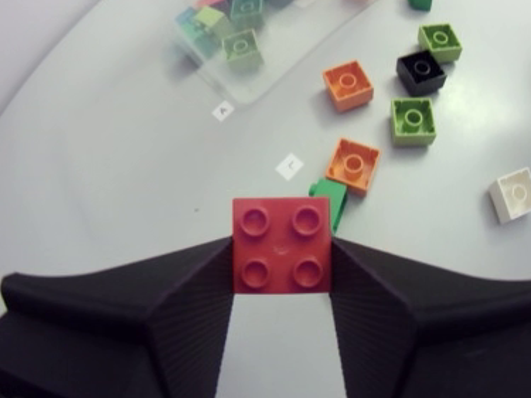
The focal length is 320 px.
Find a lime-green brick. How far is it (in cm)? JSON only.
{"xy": [438, 38], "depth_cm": 24.9}
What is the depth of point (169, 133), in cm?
29.1
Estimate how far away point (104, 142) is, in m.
0.31
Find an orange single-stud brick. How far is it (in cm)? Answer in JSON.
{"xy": [353, 166], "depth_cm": 22.7}
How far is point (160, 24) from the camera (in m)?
0.36
